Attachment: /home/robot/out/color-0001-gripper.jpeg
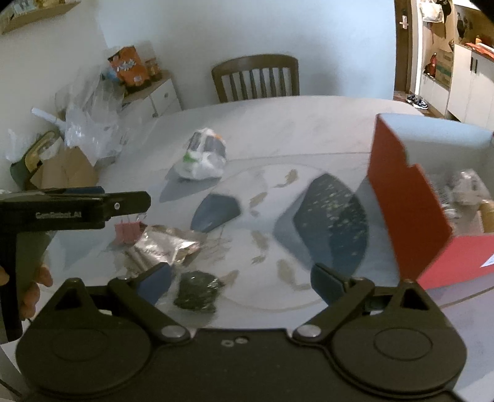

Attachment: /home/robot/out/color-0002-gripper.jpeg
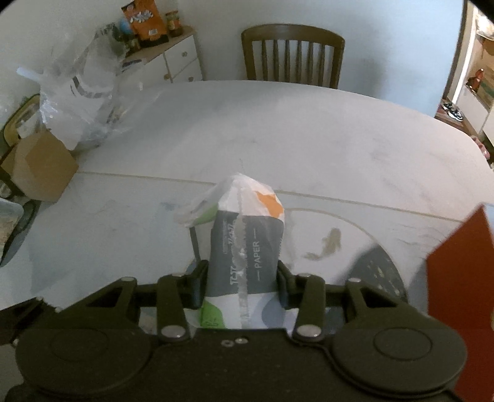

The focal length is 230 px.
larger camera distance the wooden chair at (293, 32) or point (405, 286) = wooden chair at (293, 32)
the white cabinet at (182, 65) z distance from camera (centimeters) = 85.8
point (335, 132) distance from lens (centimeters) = 33.2
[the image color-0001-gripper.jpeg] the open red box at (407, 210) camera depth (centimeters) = 20.0
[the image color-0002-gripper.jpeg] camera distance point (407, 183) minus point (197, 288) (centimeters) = 16.6
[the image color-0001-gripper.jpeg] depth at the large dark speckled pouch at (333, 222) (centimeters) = 28.5
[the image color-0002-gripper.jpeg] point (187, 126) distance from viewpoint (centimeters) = 37.9
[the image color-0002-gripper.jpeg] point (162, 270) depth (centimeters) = 23.6
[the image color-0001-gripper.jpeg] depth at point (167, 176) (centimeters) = 42.7
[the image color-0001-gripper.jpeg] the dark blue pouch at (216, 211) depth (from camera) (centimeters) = 33.7
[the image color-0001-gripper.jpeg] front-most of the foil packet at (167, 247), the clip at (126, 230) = foil packet
